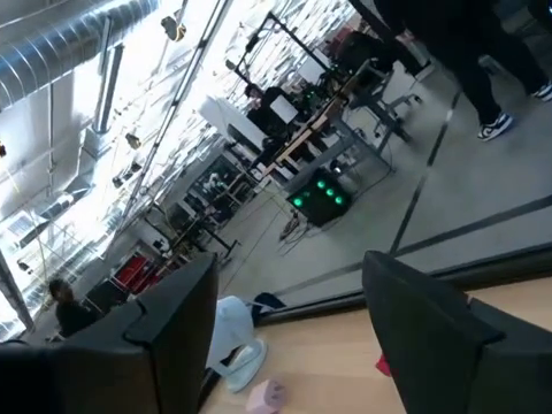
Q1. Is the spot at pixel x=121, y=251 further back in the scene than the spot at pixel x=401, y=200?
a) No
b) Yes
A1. b)

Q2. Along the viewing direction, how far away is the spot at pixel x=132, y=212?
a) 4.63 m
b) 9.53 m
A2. a)

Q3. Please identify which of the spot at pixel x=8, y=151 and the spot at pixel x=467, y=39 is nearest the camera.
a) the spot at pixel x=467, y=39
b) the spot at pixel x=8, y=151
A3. a)

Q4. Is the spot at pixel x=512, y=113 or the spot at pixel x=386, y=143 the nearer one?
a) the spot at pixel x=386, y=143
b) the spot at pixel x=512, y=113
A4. b)

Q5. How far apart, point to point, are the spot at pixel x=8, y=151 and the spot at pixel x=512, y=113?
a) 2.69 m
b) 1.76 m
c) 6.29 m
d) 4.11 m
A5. d)

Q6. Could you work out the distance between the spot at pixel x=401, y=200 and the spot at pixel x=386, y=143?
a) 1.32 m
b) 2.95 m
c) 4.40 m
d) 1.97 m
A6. a)

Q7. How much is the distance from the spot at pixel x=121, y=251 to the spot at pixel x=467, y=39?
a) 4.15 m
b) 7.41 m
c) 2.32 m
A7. a)

